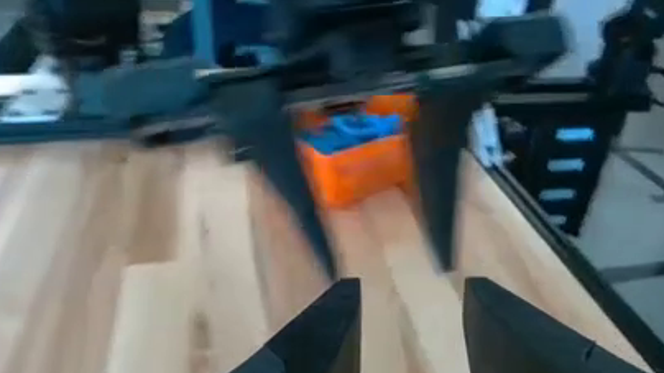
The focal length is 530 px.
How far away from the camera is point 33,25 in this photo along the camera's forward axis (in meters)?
0.48

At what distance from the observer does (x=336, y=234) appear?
1.363 ft

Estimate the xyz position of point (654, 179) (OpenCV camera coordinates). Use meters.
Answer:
(1.375, -0.029, 2.165)

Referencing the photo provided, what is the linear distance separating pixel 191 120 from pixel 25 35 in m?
2.04

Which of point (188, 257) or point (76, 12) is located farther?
point (76, 12)

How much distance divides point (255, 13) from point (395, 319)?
1803 mm

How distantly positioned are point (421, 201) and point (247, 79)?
3.39 inches

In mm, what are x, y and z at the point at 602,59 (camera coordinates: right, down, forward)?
(339, -159, 649)

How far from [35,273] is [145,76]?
24.7 cm

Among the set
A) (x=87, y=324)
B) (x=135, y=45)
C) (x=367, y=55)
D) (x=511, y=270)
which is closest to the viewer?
(x=367, y=55)

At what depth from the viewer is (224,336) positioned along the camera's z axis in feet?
1.06

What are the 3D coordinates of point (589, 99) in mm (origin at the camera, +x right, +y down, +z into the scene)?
(309, -104, 621)

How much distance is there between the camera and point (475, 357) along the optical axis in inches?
3.65

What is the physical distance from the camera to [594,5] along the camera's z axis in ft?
8.36

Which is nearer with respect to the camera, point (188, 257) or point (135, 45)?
point (188, 257)

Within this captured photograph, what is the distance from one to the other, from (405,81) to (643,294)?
1687 mm

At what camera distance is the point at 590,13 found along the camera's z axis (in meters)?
2.58

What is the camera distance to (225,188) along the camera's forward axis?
0.47 m

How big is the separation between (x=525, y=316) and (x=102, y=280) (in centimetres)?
34.0

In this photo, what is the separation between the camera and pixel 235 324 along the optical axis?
33.2 cm

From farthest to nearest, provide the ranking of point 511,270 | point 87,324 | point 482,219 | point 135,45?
point 135,45, point 482,219, point 511,270, point 87,324

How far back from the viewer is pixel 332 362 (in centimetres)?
6.8

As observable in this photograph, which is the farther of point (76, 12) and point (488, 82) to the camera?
point (76, 12)
